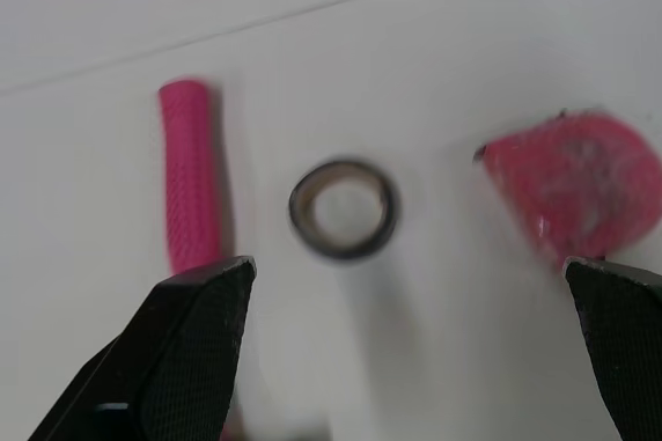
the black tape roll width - 44 mm
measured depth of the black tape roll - 193 mm
